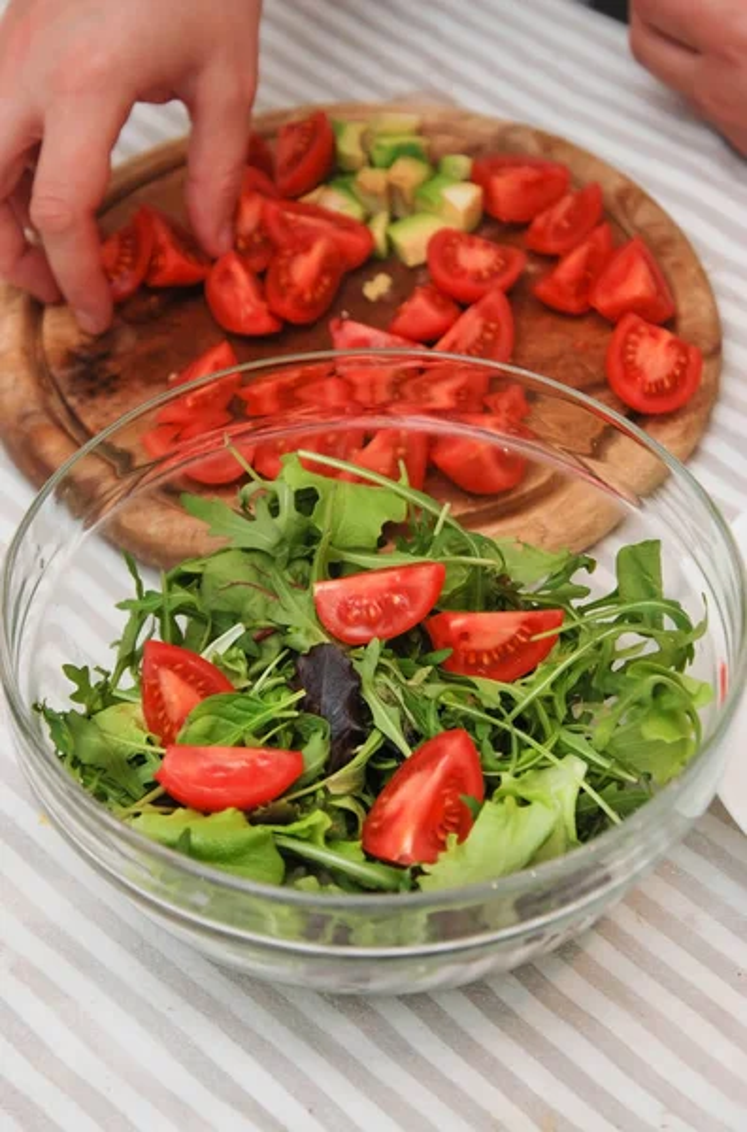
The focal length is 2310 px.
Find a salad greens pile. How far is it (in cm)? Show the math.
Pixel: (389, 687)
Opposite edges: (44, 704), (706, 699)
Apparent size = sqrt((706 - 44)^2 + (704 - 699)^2) = 662 px
Physical size: about 21.3 cm
Depth = focal length * physical size / apparent size = 2310 * 21.3 / 662 = 74.3 cm
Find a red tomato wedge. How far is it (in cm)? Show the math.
Pixel: (227, 776)
Opposite edges: (155, 778), (302, 772)
Apparent size = sqrt((302 - 155)^2 + (778 - 772)^2) = 147 px
Physical size: about 4.5 cm
Depth = focal length * physical size / apparent size = 2310 * 4.5 / 147 = 70.7 cm
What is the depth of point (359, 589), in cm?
76.1
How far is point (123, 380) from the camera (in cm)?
94.6
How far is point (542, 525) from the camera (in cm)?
85.8
